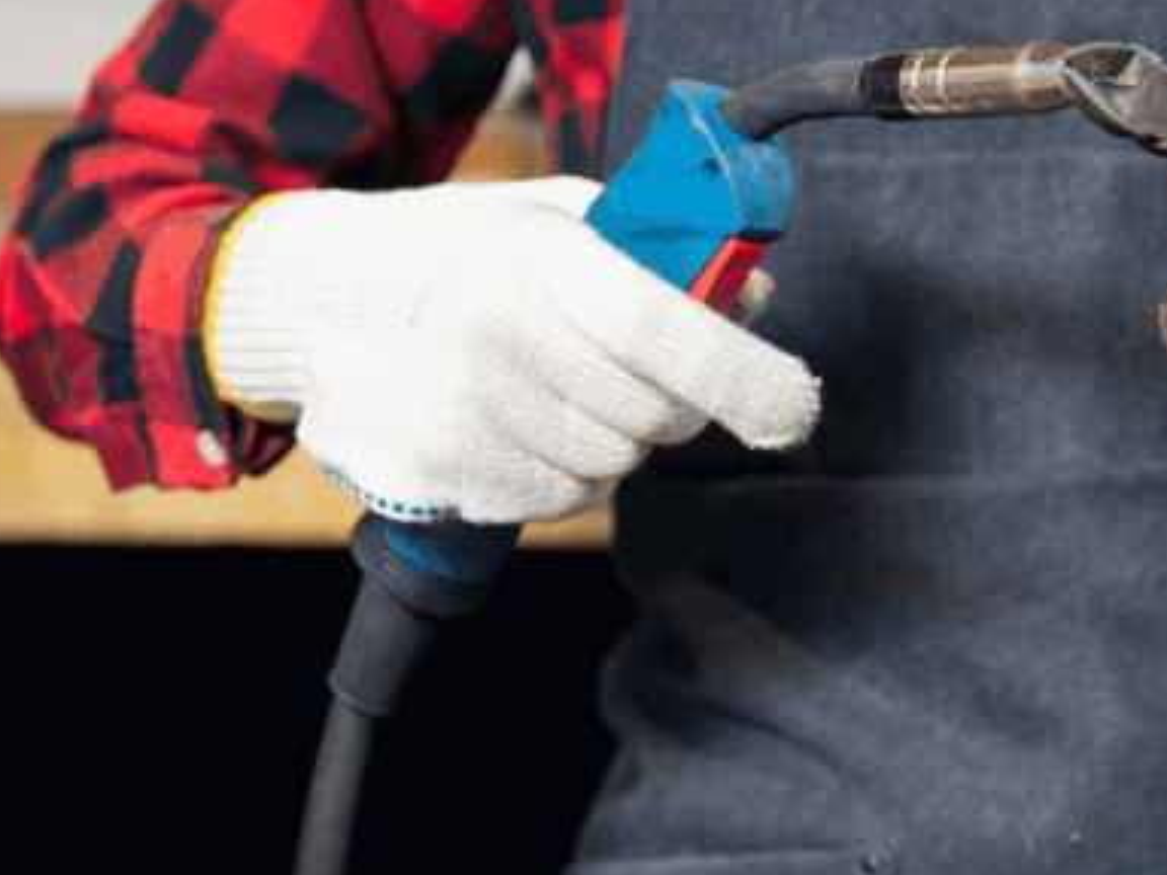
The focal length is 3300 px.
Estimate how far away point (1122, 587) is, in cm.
104.0
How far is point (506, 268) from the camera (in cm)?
90.9
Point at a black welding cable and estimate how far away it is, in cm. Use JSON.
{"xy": [347, 773], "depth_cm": 97.6}
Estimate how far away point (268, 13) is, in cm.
111.8
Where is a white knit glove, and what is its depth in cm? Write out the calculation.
Pixel: (475, 347)
Opposite edges: (214, 299), (815, 408)
Size in pixels = √((815 - 214)² + (408 - 299)²) = 611 px
Actual size ≈ 17.2 cm
Depth = focal length × actual size / size in pixels = 3300 × 17.2 / 611 = 92.9 cm
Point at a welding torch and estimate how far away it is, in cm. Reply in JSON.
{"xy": [712, 253], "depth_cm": 91.6}
